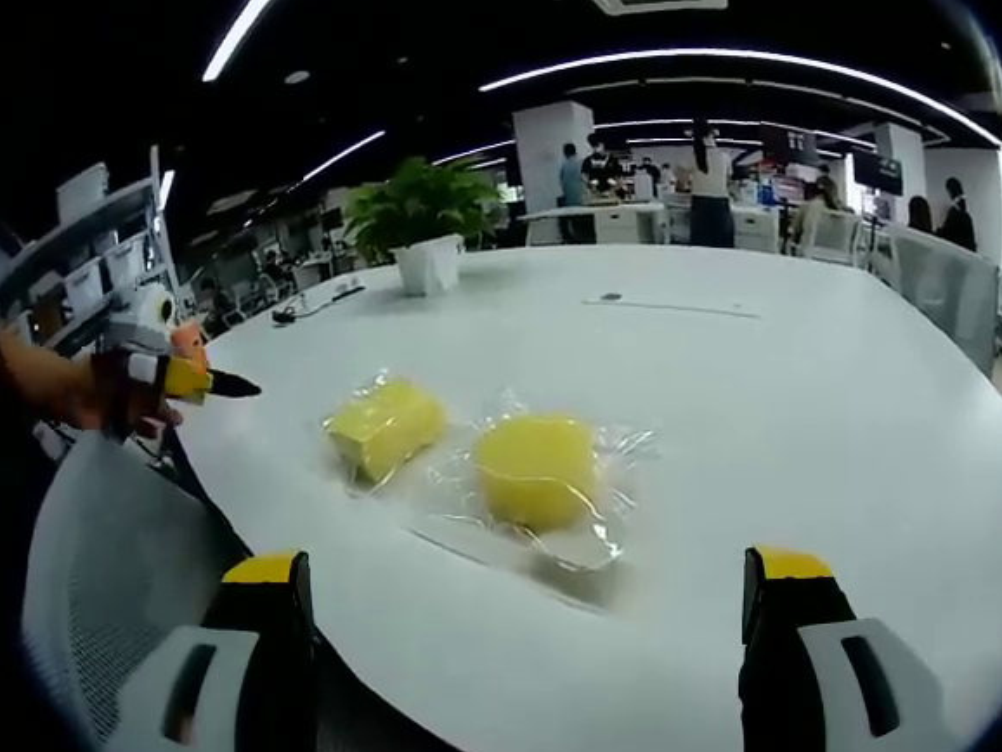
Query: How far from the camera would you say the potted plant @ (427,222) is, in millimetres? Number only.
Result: 714
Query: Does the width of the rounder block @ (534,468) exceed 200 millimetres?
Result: no
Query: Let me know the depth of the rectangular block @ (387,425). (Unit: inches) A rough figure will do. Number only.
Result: 11
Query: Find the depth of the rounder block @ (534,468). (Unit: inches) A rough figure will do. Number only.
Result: 8
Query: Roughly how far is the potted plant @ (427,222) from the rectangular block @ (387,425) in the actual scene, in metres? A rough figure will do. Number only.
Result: 0.59
